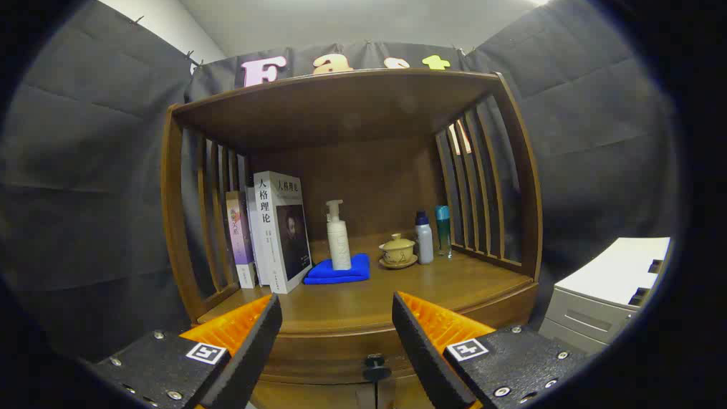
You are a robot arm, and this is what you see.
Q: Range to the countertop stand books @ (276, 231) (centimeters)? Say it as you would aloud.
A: forty centimetres
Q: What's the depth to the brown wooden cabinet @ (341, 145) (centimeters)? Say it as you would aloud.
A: sixty-two centimetres
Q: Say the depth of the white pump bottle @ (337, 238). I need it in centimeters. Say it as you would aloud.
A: fifty centimetres
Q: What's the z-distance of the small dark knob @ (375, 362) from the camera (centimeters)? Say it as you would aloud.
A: twenty-six centimetres
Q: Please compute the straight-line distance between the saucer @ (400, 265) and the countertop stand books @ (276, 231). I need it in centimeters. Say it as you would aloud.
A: twenty-seven centimetres
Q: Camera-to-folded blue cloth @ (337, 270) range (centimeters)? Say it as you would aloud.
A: forty-six centimetres
